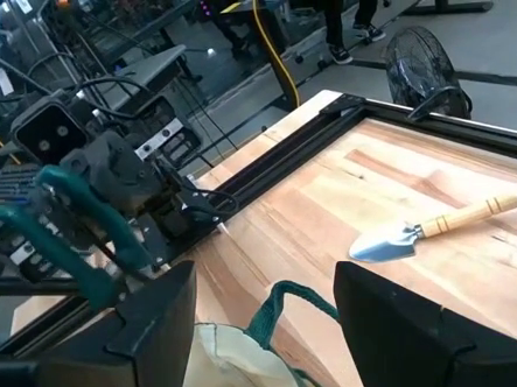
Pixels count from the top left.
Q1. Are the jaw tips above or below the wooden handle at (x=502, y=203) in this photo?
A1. below

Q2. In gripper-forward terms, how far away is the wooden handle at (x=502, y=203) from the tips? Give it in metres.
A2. 0.259

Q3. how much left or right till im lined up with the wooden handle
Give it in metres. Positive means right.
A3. +0.257

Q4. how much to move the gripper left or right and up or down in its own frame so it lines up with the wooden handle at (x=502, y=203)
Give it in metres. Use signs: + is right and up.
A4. (+0.257, -0.071)

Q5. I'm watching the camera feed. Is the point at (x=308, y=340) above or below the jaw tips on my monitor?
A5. below

